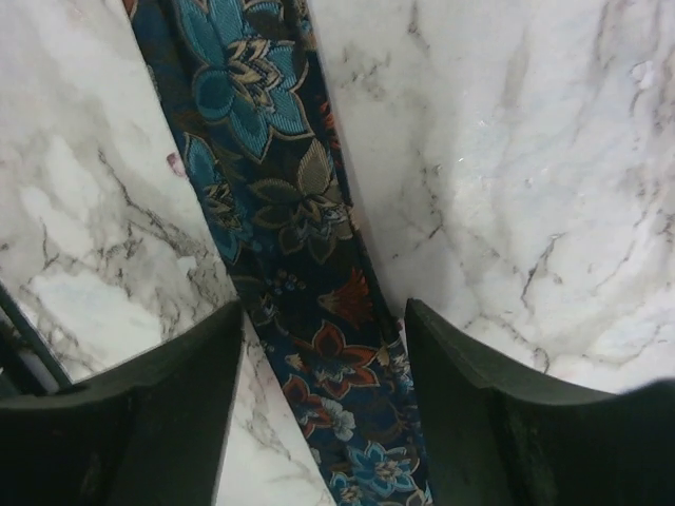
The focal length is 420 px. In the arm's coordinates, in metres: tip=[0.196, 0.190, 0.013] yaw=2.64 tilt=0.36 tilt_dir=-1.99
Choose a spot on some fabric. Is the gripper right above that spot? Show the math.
Fabric: at (233, 63)
Spot straight below the gripper: (323, 309)
Offset right in the image ≈ -0.018 m
Offset up in the image ≈ 0.083 m
Image right, in the arm's axes = (cos(yaw), sin(yaw)) = (cos(2.64), sin(2.64)) = (-0.877, 0.481)
Image up, in the arm's axes = (-sin(yaw), cos(yaw)) = (-0.481, -0.877)
Move = offset right × image right + offset up × image up = -0.018 × (-0.877, 0.481) + 0.083 × (-0.481, -0.877) = (-0.024, -0.081) m
Target = tip + move = (0.196, 0.190) + (-0.024, -0.081) = (0.172, 0.109) m
Length of the move = √((-0.024)² + (-0.081)²) = 0.084 m
Lined up (within 0.02 m)? 0.084 ≥ 0.02, so no
